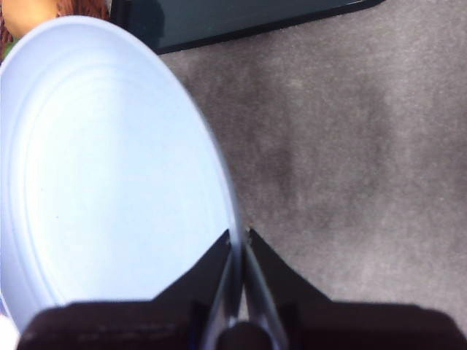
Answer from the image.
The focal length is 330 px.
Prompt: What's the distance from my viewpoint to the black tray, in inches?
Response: ~11.8 in

